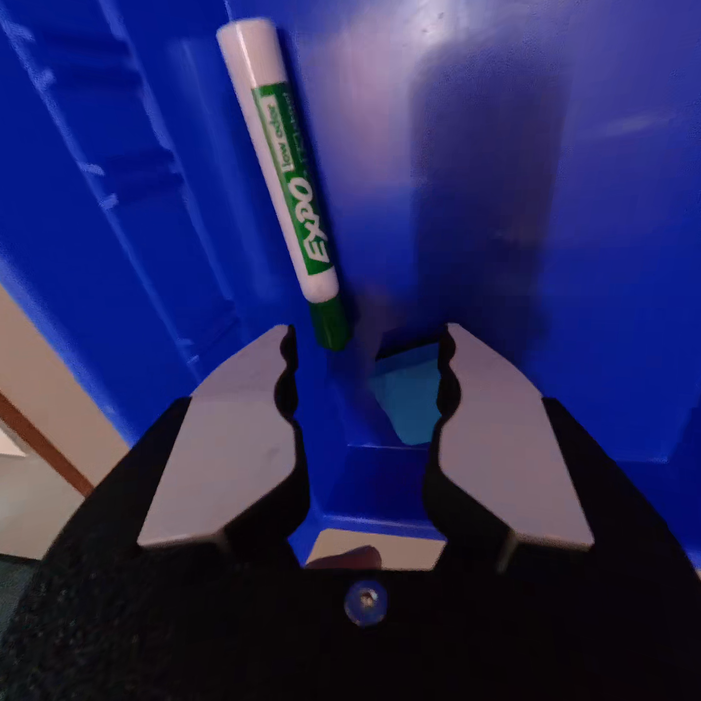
Along the viewing direction, how far away is the spot at (x=535, y=122)? Measure in centimeters. -> 11.8 centimeters
Can you tell how far the green marker seen at (x=282, y=179) is from the camera? Measure in centimeters. -> 13.2 centimeters
Determine whether the blue bin seen at (x=519, y=138) is positioned at a distance of less than 5 centimeters from the camera. Reply YES or NO. -> NO
